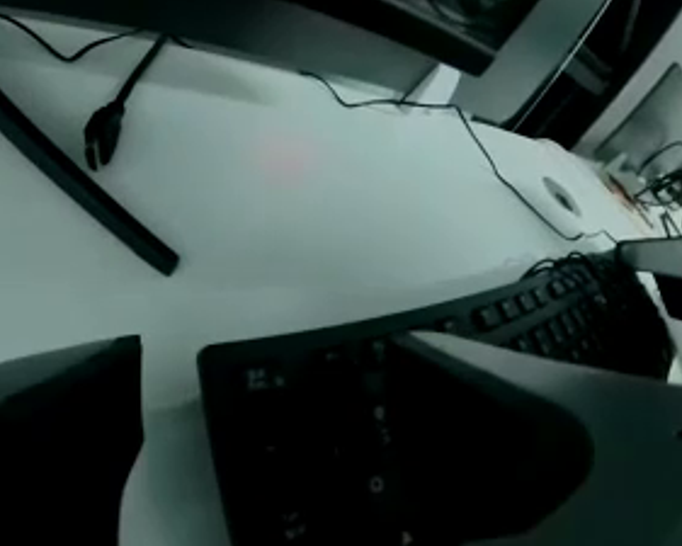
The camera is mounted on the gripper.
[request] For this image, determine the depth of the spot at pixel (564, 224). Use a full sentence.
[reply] The camera is separated from the spot at pixel (564, 224) by 39.4 centimeters.
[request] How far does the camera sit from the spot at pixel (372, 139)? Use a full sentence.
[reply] In camera coordinates, the spot at pixel (372, 139) has a depth of 27.8 centimeters.
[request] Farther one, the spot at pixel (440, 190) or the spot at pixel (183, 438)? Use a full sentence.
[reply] Comparing the spot at pixel (183, 438) and the spot at pixel (440, 190), the more distant object is the spot at pixel (440, 190).
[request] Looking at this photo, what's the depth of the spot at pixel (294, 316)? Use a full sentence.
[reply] The spot at pixel (294, 316) sits 16.4 centimeters from the camera.
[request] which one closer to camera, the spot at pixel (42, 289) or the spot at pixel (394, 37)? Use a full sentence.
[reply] Between the spot at pixel (42, 289) and the spot at pixel (394, 37), the one more in the foreground is the spot at pixel (42, 289).
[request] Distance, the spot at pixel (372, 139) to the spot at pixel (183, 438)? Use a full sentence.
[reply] The direct distance between the spot at pixel (372, 139) and the spot at pixel (183, 438) works out to 23.9 centimeters.
